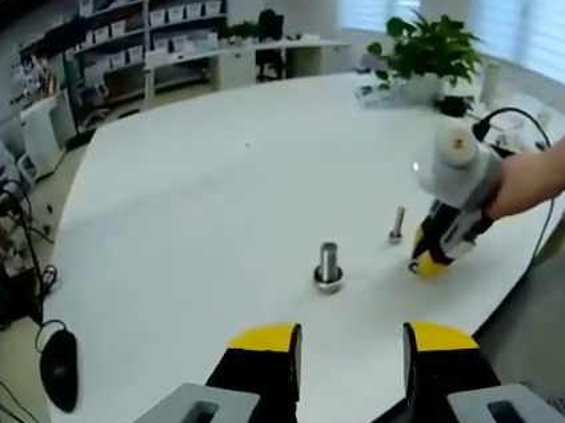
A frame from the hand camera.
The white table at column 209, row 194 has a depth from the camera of 52.0 centimeters.
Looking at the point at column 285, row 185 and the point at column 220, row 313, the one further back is the point at column 285, row 185.
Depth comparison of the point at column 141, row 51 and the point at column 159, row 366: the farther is the point at column 141, row 51.
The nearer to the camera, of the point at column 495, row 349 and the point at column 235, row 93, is the point at column 495, row 349.
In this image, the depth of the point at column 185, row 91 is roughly 425.8 centimeters.
